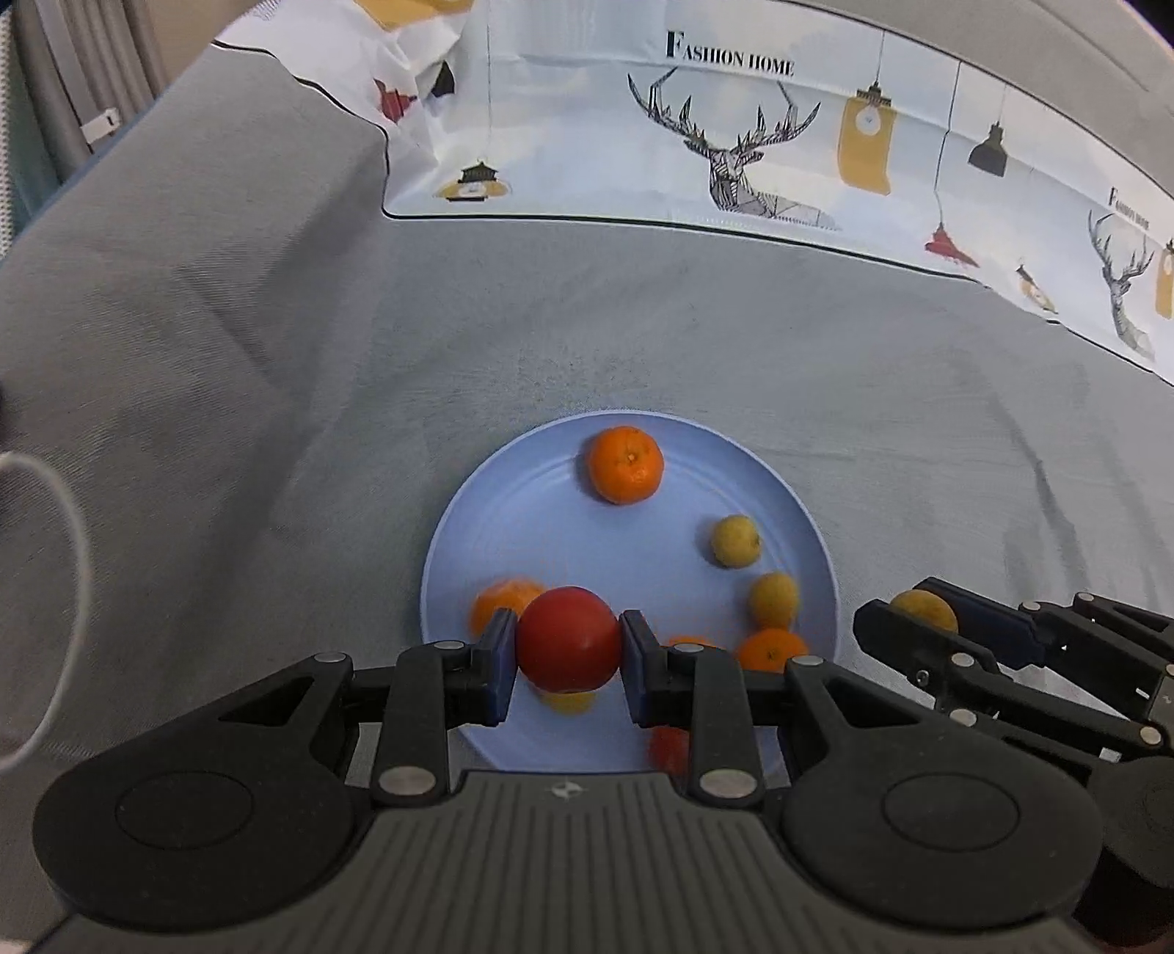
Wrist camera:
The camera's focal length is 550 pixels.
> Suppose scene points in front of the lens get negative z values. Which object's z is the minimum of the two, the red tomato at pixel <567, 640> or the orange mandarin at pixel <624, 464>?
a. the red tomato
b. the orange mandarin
b
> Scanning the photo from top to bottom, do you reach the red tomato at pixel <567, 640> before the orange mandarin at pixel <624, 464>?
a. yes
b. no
b
